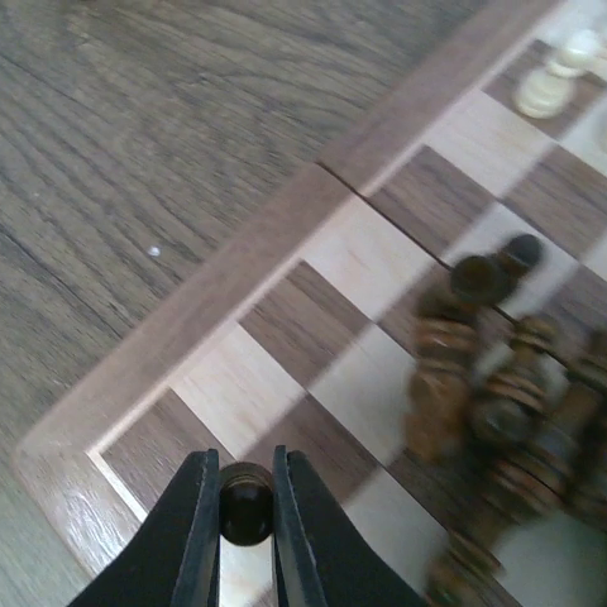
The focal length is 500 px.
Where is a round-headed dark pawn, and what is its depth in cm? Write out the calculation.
Location: (245, 483)
Edge pixels: (246, 463), (246, 545)
Span in the image = 545 - 463 = 82 px
Actual span: about 1.4 cm
Distance = focal length * actual span / span in the image = 500 * 1.4 / 82 = 8.5 cm
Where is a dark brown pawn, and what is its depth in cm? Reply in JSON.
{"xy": [510, 405], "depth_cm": 12.1}
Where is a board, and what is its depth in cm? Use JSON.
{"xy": [282, 347], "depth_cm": 15.4}
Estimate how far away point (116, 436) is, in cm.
15.4
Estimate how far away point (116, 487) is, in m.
0.15
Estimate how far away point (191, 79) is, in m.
0.22
